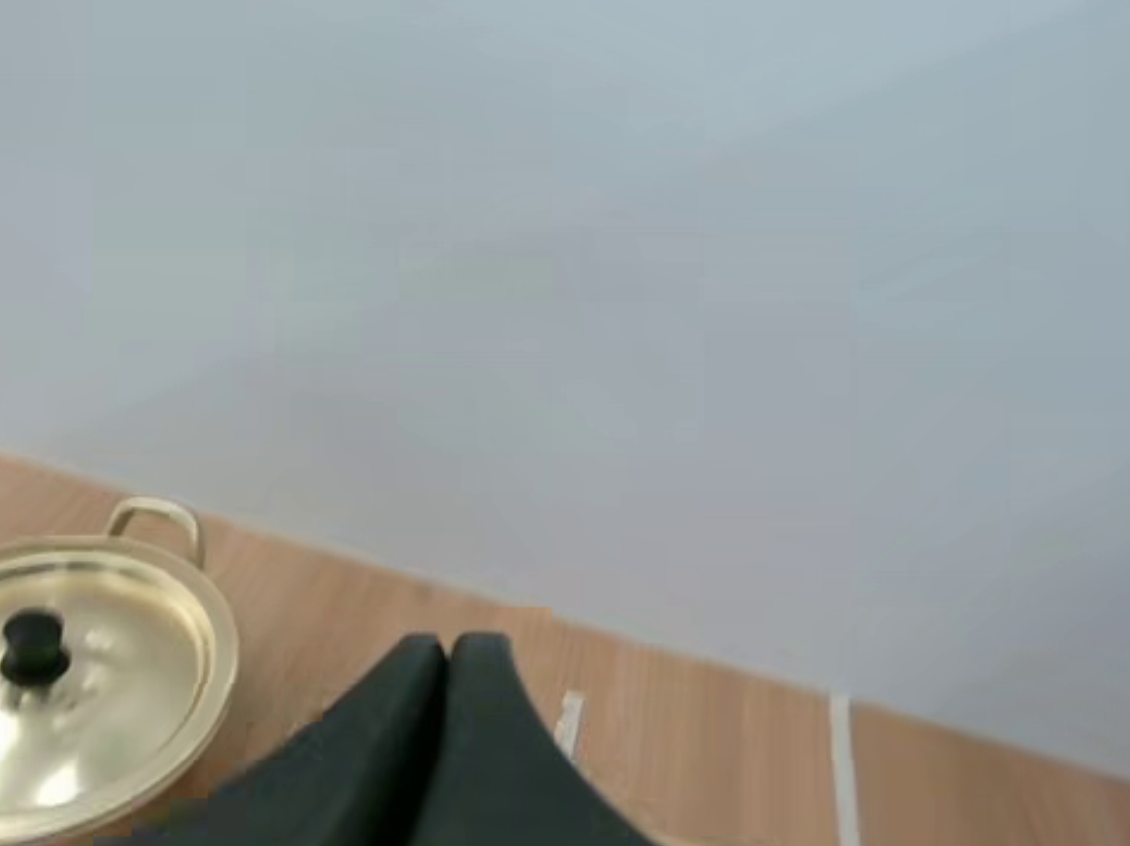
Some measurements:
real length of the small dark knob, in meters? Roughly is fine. Around 0.03m
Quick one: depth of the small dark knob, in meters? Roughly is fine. Around 0.40m
